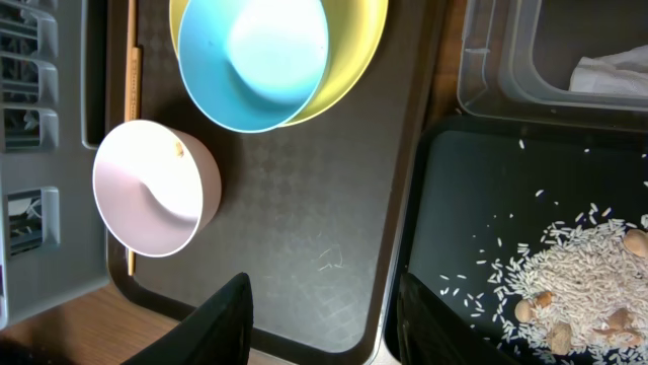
I need the approach-axis distance from the fingertips to the yellow plate at (356, 16).
[a] 8 in [b] 13 in
[a] 8 in
Please report the left/right offset of the light-blue bowl at (253, 42) from the gripper.
[a] right: 2 in [b] left: 2 in
[b] left: 2 in
How far laterally do the gripper fingers have to travel to be aligned with the yellow plate at (356, 16)?
[a] right: 1 in [b] left: 1 in
[a] right: 1 in
